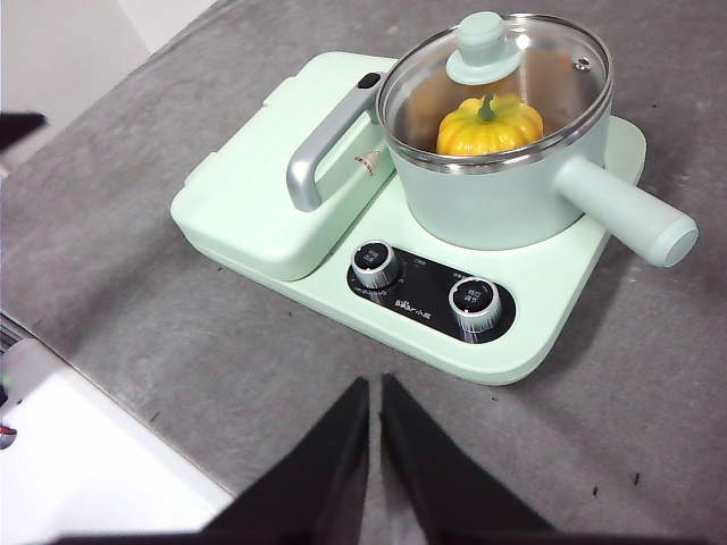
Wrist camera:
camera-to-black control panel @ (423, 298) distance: 0.367 meters
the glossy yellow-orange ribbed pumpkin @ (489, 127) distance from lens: 0.384 meters
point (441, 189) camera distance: 0.344 meters
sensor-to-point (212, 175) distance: 0.480 meters
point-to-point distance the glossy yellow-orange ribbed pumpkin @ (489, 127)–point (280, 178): 0.180 meters
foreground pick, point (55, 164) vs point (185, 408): point (185, 408)
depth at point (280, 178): 0.445 meters
